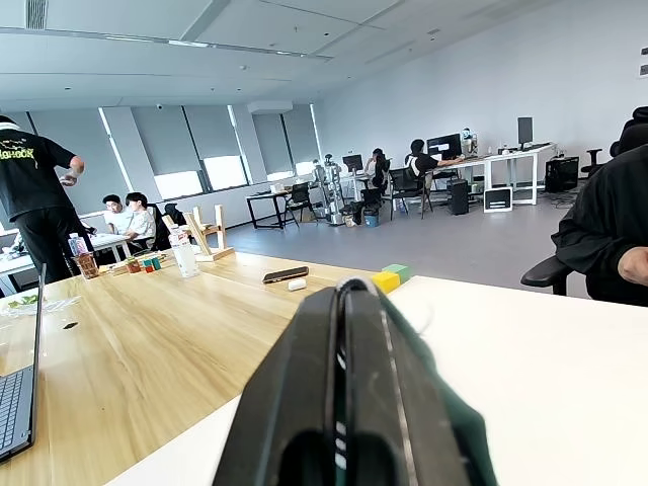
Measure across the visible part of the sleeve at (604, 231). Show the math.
True size ≈ 17.5 cm
Endpoints: (571, 209), (629, 248)
Size in the image = sqrt((629 - 571)^2 + (248 - 209)^2) = 70 px
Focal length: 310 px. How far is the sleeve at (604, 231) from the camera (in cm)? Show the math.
Distance = focal length * true size / size in the image = 310 * 17.5 / 70 = 77.5 cm
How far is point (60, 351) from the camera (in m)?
0.682
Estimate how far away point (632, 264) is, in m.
0.707
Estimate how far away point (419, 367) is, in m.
0.064
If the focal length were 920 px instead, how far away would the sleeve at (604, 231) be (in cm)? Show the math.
Distance = focal length * true size / size in the image = 920 * 17.5 / 70 = 230.0 cm
